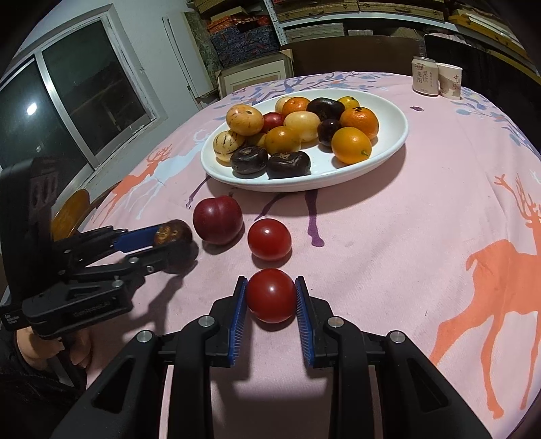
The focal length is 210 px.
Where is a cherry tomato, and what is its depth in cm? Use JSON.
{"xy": [271, 295], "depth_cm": 10.2}
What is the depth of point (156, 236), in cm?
16.0
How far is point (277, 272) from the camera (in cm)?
11.1
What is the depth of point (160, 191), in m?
0.278
